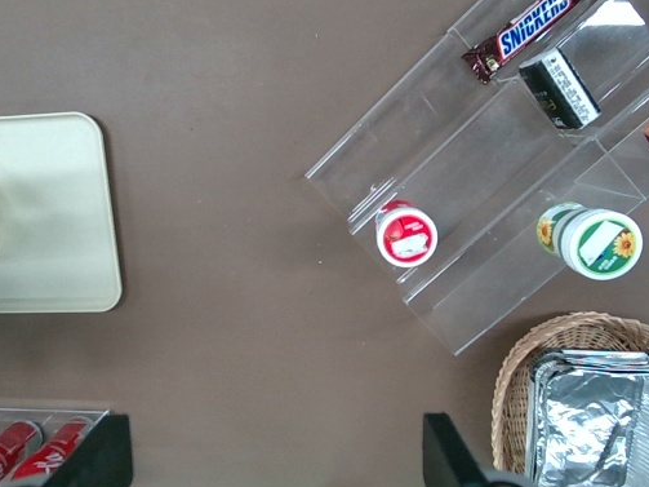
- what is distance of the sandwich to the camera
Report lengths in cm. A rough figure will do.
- not found
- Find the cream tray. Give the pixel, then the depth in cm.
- (48, 221), 62 centimetres
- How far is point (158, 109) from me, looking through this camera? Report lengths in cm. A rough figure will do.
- approximately 59 centimetres
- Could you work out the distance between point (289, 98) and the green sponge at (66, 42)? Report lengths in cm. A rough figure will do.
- no green sponge in view
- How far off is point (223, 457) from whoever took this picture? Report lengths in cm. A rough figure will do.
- approximately 68 centimetres
